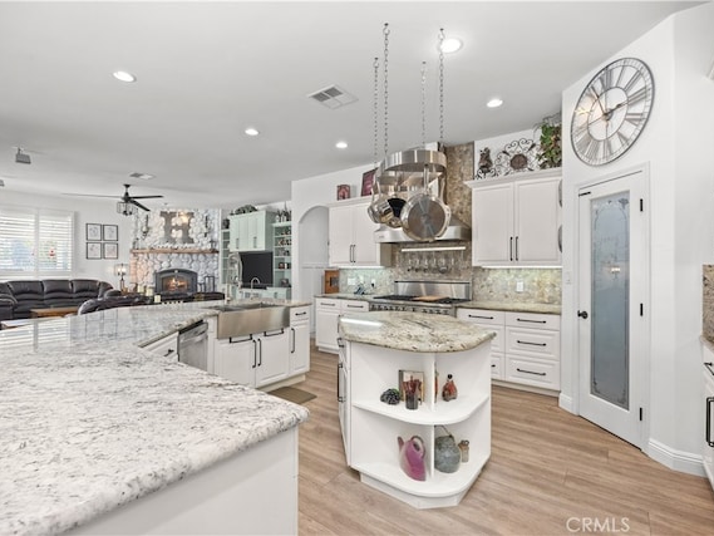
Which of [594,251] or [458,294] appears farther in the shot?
[458,294]

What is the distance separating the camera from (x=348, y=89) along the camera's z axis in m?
3.23

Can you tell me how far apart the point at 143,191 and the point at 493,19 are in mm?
7340

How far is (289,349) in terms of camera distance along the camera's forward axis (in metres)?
3.92

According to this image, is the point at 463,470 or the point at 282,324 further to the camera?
the point at 282,324

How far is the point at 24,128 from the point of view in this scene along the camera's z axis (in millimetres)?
4055

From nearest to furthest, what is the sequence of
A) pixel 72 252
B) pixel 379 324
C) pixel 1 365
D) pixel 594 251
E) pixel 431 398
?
pixel 1 365 < pixel 431 398 < pixel 379 324 < pixel 594 251 < pixel 72 252

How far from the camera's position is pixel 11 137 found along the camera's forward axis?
14.2 ft

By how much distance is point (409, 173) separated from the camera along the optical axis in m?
2.57

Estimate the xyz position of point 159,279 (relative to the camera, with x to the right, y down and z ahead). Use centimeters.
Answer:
(-517, 30, 947)

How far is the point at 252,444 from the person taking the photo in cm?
83

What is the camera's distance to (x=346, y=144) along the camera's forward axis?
15.5 feet

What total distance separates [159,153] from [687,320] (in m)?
5.87

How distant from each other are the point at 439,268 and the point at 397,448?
3.10 m

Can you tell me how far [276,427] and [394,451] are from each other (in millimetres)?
1537

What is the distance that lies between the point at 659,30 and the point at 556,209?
64.7 inches

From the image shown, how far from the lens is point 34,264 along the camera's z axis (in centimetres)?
790

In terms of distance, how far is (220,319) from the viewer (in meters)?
3.25

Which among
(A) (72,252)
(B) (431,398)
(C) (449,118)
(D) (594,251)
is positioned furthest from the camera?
(A) (72,252)

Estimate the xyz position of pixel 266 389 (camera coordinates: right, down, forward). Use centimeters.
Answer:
(-94, 127, 375)

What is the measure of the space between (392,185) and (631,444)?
2573mm

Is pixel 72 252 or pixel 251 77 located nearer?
pixel 251 77

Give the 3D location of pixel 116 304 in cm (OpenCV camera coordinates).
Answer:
(-301, 45, 450)
